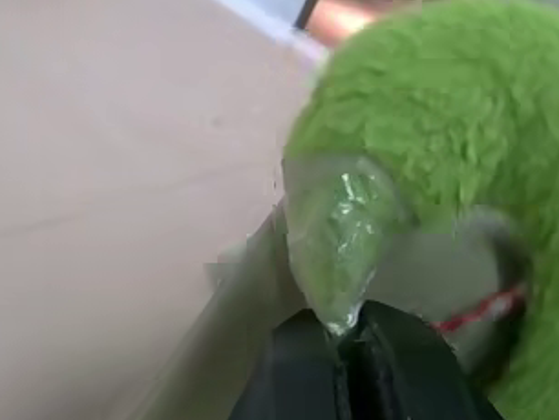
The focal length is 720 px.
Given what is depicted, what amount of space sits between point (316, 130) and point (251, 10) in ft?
2.585

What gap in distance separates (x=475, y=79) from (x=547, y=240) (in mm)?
24

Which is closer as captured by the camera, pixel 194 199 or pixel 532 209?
pixel 532 209

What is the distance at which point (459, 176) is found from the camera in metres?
0.093

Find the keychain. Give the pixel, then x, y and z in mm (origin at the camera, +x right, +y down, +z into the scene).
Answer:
[550, 201], at (36, -1, 97)

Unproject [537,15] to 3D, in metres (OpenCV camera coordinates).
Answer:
(0.035, -0.026, 0.100)

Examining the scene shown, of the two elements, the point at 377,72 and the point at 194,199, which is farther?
the point at 194,199

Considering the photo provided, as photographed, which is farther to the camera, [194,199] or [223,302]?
[194,199]

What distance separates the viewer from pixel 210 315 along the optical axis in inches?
4.42

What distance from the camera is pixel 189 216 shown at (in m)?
0.375

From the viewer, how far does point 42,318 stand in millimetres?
261

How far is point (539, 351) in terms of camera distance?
0.097 meters

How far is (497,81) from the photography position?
95 millimetres

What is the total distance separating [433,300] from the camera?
9.9 centimetres

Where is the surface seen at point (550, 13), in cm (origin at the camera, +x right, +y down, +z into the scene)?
(3.7, -2.7, 10.1)

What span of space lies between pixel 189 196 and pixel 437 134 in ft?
1.014

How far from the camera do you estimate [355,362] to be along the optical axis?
0.269 ft

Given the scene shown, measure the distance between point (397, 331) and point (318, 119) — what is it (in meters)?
0.030
